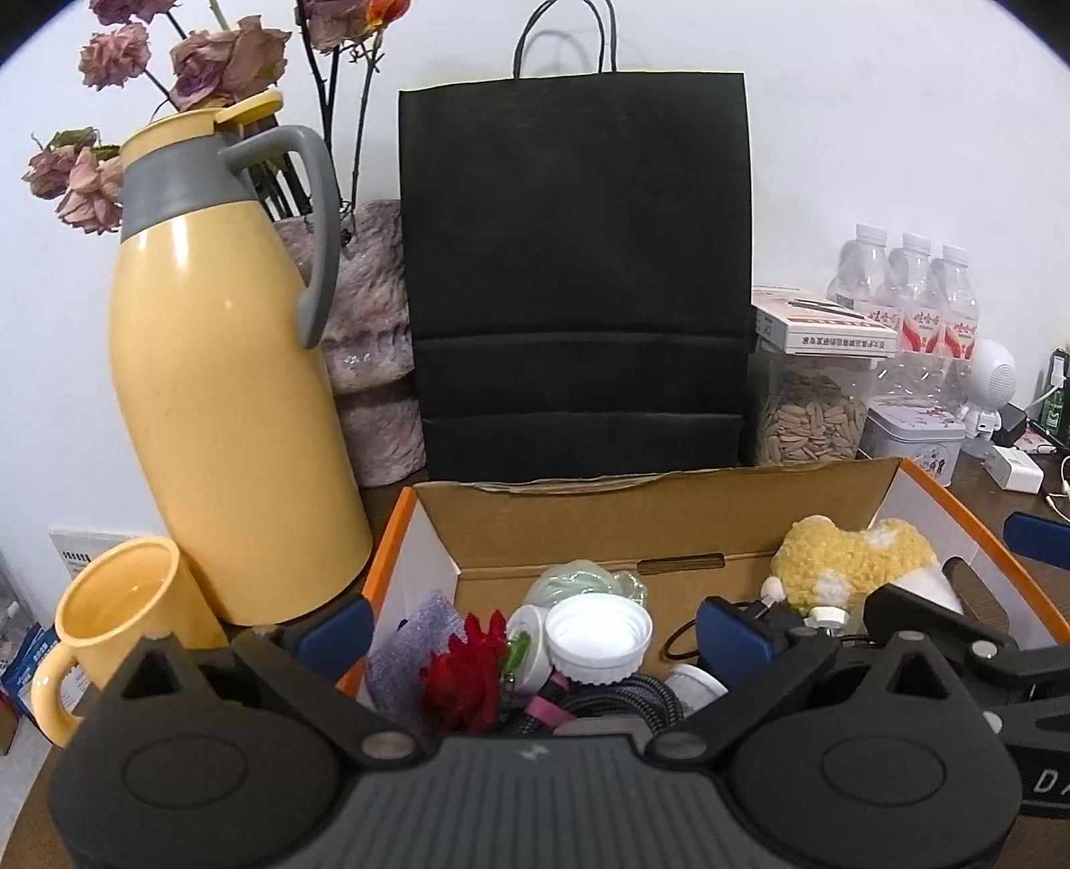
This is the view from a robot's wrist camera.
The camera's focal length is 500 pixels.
(1) If y increases upward from the bottom of the image, is the y of the yellow thermos jug minus the y of the white lid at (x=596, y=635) negative or positive?
Solution: positive
(2) If objects are stored in an array ordered by image column, with index 0 at the left, which gets the last index: the white lid or the yellow thermos jug?
Solution: the white lid
(3) Is this statement false or true: the yellow thermos jug is not to the right of the white lid?
Solution: true
(4) To tow the box at (x=796, y=321) further from the centre of the photo, which side of it should the rope be tied to, left or right?
Solution: right
